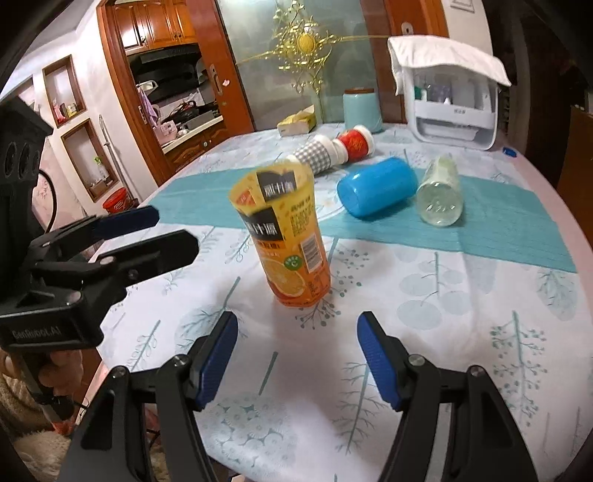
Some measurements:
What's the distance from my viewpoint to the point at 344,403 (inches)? Approximately 6 in.
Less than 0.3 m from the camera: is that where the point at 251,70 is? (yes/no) No.
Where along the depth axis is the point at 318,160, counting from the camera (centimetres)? Approximately 39 cm.
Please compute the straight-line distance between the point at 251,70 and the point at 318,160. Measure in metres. Approximately 0.66 m.
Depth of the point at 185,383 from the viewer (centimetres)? Approximately 7 cm.
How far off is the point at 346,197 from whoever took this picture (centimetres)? Approximately 30 cm.
